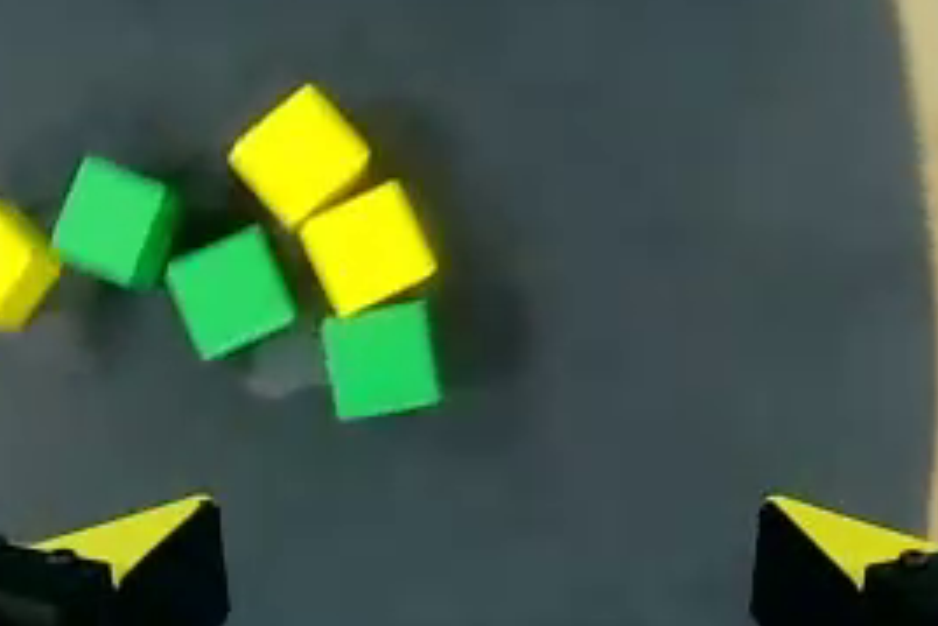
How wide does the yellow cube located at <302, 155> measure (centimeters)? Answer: Maybe 3.3 centimeters.
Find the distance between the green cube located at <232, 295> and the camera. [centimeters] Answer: Approximately 19.9 centimeters.
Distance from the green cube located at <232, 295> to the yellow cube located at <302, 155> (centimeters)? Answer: I'd say 4.5 centimeters.
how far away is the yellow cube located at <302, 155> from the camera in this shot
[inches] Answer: The yellow cube located at <302, 155> sits about 8.1 inches away.
